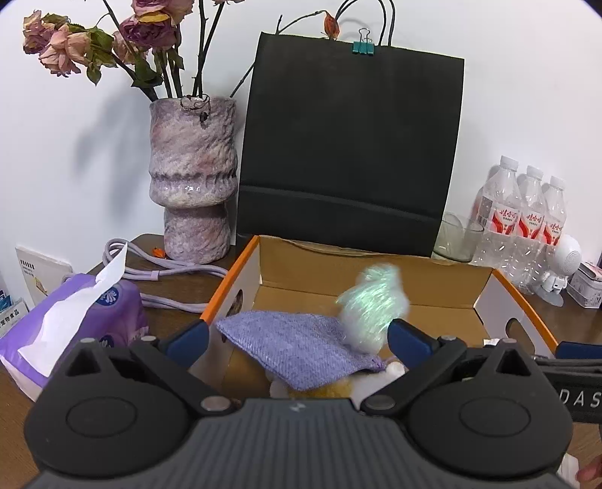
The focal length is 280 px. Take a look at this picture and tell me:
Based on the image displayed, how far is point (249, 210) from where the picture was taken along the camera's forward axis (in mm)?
346

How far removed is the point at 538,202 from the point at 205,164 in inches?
20.74

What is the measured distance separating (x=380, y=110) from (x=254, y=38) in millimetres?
250

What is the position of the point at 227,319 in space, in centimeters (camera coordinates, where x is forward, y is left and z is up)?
(20.5, 5.4, -5.1)

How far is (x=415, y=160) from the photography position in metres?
0.291

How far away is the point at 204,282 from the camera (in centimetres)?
36.0

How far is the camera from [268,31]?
338mm

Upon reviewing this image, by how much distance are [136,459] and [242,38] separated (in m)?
0.498

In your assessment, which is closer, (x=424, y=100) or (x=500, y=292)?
(x=424, y=100)

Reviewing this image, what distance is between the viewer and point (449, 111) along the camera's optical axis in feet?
0.837

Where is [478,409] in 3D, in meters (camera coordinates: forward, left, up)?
(0.048, -0.042, -0.037)

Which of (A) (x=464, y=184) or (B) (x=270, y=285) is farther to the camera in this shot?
(A) (x=464, y=184)

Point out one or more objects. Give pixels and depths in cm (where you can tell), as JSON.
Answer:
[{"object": "mottled vase", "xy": [194, 180], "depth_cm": 33.7}, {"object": "open cardboard box", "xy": [307, 266], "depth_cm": 34.8}, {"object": "purple tissue pack", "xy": [75, 320], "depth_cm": 13.8}, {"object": "iridescent fluffy pompom", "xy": [373, 305]}, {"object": "black paper bag", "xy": [350, 150], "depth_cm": 30.7}, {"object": "purple knitted cloth", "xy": [294, 346], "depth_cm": 18.5}]

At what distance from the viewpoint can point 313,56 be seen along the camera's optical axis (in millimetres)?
273

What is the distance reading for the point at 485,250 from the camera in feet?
1.262

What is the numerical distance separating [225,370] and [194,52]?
0.480 metres

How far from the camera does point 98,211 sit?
52.2 centimetres

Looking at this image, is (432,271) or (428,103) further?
(432,271)
